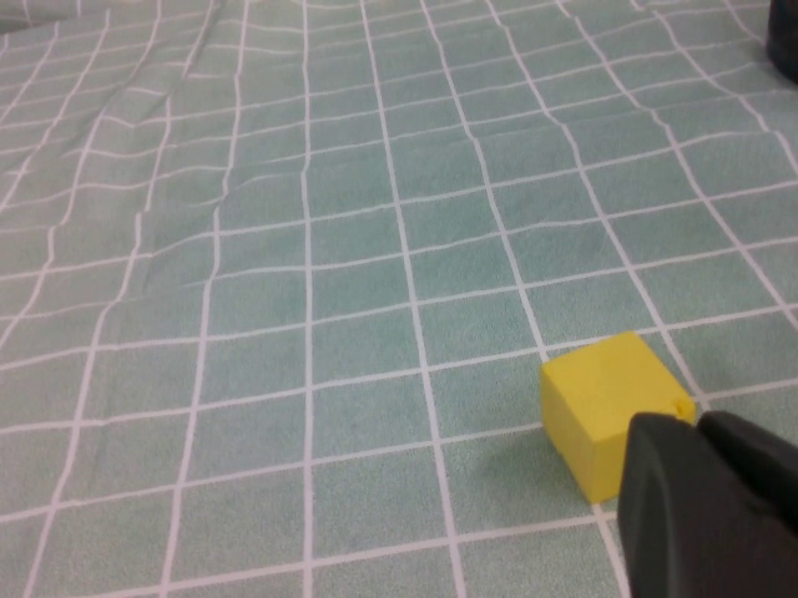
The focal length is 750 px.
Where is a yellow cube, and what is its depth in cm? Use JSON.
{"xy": [607, 405], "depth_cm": 22.9}
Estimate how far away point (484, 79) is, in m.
0.486
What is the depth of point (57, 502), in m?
0.282
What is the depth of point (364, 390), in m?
0.299
